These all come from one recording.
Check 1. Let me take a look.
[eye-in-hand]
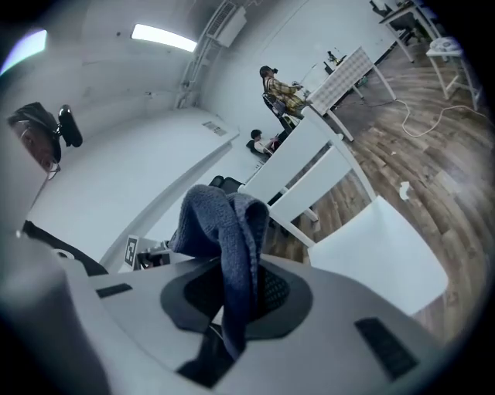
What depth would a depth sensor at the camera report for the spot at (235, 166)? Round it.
2.3 metres, roughly.
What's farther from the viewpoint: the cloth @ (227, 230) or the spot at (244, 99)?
The spot at (244, 99) is farther.
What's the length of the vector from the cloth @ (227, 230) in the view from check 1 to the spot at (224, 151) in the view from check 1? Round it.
The distance is about 2.5 metres.
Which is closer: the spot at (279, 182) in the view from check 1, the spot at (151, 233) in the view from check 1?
That would be the spot at (279, 182) in the view from check 1.
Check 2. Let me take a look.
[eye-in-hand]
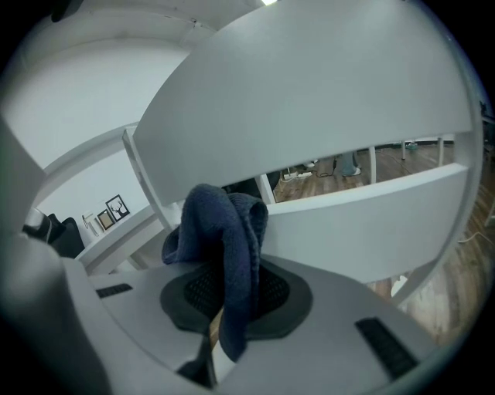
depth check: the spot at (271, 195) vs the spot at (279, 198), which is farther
Looks like the spot at (279, 198).
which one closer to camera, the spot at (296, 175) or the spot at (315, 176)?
the spot at (315, 176)
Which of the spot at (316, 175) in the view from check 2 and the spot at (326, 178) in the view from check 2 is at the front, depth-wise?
Going with the spot at (326, 178) in the view from check 2.
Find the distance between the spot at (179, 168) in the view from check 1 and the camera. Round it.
The camera is 1.5 metres from the spot at (179, 168) in the view from check 1.
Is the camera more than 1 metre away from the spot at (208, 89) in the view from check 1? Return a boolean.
true
